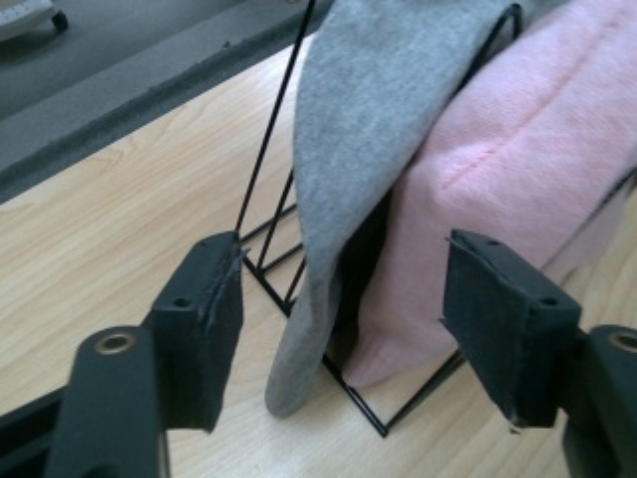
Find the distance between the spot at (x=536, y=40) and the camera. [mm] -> 141 millimetres
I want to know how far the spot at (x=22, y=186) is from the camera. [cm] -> 110.5 centimetres
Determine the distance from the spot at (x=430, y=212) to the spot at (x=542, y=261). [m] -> 0.038 metres
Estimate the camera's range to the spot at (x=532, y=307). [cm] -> 7.2 centimetres
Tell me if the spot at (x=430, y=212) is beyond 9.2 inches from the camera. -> no
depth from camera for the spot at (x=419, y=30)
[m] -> 0.155 metres
